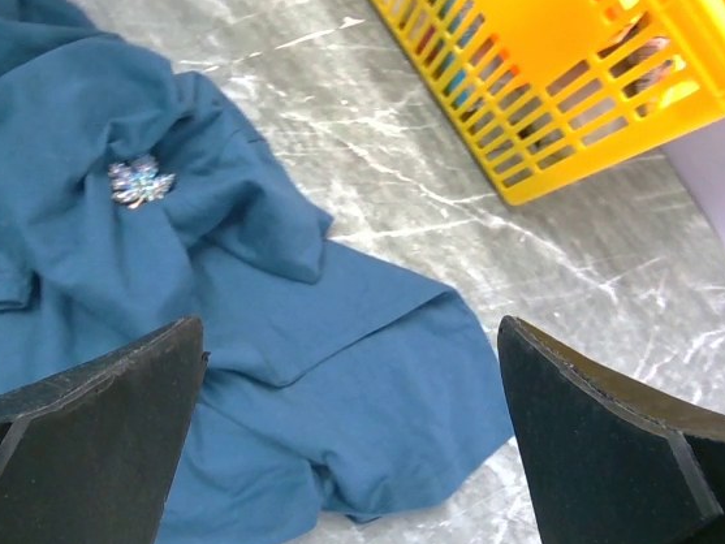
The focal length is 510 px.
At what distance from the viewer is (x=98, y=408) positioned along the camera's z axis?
92 mm

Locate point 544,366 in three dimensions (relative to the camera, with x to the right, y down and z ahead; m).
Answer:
(0.039, 0.020, 0.110)

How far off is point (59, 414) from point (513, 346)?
0.338 feet

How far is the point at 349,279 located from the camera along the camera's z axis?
39.5 centimetres

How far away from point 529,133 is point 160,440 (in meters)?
0.38

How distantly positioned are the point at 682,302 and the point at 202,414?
494 millimetres

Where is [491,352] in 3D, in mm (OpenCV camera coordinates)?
(108, 67, 429)

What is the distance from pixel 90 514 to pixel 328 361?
0.950 feet

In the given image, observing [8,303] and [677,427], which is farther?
[8,303]

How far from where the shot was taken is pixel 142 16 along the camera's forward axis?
40.4 centimetres

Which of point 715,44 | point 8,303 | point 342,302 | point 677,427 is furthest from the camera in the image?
point 342,302

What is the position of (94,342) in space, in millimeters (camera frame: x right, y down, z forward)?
(-167, 44, 318)

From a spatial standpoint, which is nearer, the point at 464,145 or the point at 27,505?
the point at 27,505

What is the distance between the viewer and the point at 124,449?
0.10m

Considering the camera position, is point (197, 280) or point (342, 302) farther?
point (342, 302)

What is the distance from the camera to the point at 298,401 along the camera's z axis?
35.3cm

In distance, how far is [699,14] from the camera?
258mm

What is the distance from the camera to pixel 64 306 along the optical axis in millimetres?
316

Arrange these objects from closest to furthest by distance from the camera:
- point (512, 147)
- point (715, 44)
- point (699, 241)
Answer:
point (715, 44) < point (512, 147) < point (699, 241)

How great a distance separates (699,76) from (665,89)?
0.082 ft

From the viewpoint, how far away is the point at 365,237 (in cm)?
42.2

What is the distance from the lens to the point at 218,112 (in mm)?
343

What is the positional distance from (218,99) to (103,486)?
0.990 ft
